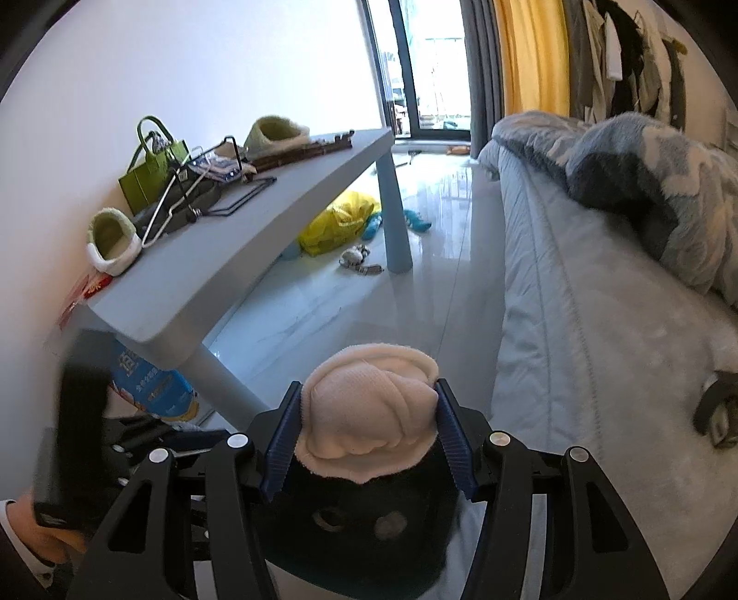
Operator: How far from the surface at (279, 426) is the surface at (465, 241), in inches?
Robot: Approximately 40.1 in.
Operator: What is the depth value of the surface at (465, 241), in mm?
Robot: 979 mm from the camera.
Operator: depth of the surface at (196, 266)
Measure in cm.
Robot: Depth: 28.1 cm.
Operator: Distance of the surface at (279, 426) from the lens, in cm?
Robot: 8.5 cm, roughly.
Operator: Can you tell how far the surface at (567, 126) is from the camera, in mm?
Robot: Maybe 521 mm.
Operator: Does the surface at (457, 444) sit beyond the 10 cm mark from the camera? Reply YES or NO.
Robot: NO.
